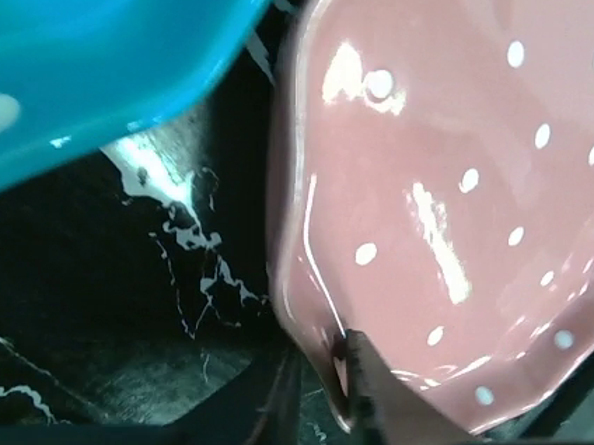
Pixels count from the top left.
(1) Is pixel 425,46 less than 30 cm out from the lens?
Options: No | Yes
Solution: Yes
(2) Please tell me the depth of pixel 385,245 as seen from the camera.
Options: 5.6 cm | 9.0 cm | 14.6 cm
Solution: 14.6 cm
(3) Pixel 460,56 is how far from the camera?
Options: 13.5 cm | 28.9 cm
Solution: 13.5 cm
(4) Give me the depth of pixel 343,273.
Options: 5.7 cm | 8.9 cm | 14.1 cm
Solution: 14.1 cm
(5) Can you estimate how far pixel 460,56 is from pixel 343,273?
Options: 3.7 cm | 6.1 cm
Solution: 6.1 cm
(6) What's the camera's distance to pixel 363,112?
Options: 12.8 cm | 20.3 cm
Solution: 12.8 cm
